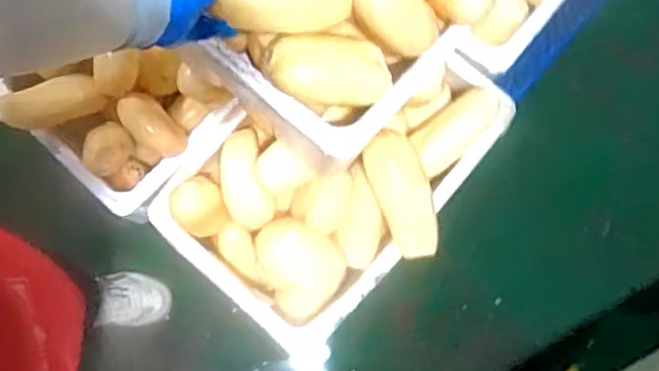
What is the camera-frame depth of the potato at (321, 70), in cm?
67.1
